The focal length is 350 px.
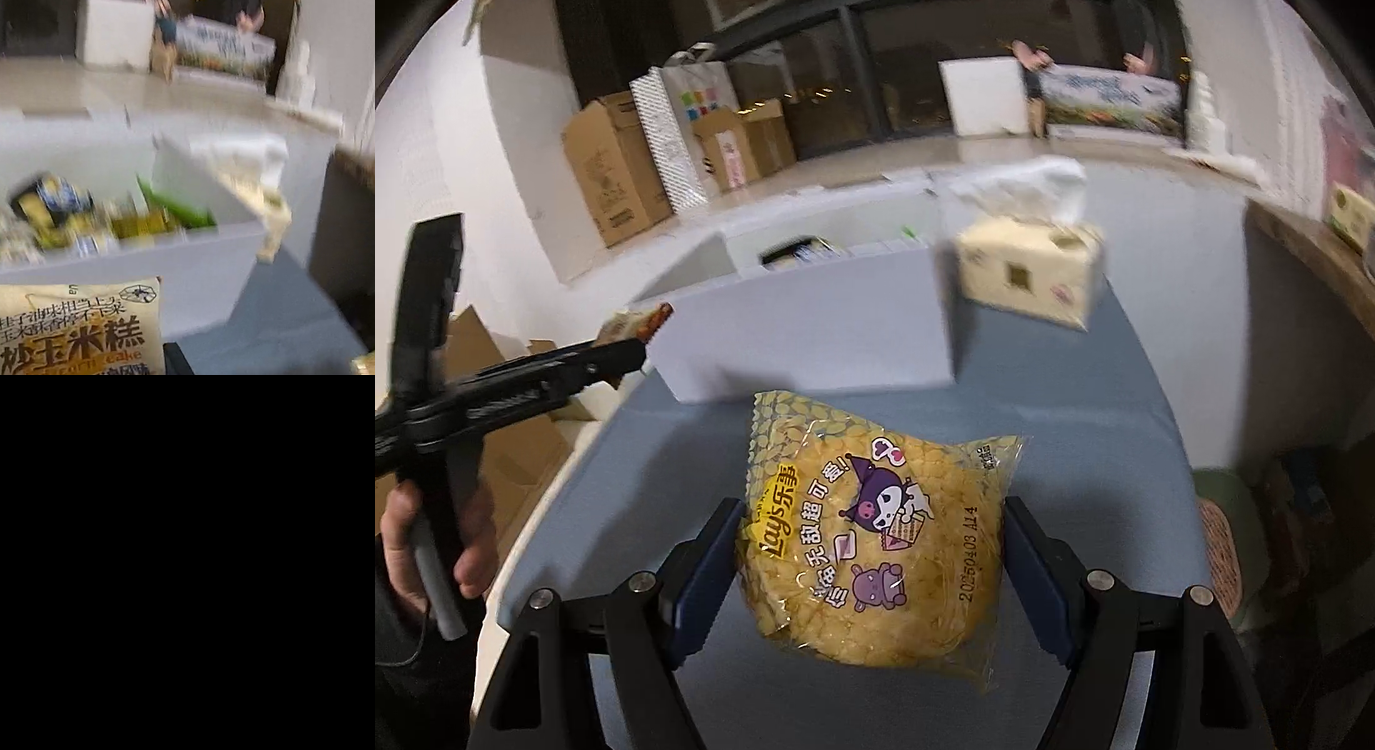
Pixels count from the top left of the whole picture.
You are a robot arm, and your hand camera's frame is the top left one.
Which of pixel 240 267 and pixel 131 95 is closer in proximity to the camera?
pixel 240 267

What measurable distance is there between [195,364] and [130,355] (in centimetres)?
21.2

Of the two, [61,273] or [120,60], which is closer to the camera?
[61,273]

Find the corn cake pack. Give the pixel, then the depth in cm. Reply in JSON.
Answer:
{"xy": [75, 350], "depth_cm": 9.3}

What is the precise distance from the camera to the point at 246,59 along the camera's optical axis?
874mm

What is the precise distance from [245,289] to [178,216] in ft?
0.45

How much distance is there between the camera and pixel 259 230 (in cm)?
28.2

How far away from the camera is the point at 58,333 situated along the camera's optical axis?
9.5 centimetres

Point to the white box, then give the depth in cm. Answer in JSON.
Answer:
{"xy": [83, 264], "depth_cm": 19.7}

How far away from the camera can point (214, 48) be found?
0.82 metres

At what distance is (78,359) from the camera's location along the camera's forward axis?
3.57 inches

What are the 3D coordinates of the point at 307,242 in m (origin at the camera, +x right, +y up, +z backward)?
(0.305, -0.120, -0.834)

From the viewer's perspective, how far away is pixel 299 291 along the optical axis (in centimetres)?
42.2

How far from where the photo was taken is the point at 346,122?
76.0 cm

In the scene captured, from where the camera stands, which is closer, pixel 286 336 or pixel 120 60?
pixel 286 336

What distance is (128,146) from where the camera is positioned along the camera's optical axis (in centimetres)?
41.5

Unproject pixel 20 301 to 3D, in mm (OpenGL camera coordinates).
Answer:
(-54, -37, -101)

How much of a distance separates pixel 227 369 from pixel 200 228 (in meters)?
0.13

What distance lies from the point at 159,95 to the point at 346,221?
0.60 meters
